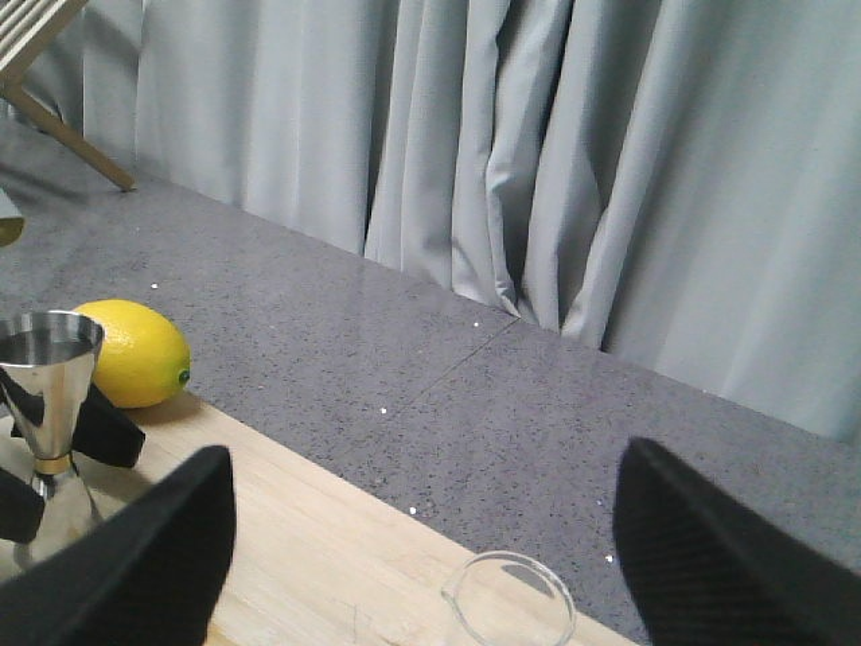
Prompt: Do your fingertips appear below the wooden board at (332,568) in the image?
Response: No.

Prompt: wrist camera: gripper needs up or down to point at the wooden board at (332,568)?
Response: Down.

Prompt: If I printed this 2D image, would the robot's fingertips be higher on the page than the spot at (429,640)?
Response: Yes.

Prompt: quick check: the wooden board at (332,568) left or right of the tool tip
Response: Looks like left.

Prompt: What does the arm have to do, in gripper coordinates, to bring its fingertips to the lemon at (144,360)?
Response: The gripper should go 0.166 m to the left, 0.093 m down and 0.255 m forward.

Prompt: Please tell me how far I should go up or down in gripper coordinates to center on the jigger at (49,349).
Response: Move 0.046 m down.

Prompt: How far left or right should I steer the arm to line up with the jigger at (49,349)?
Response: From here, 0.164 m to the left.

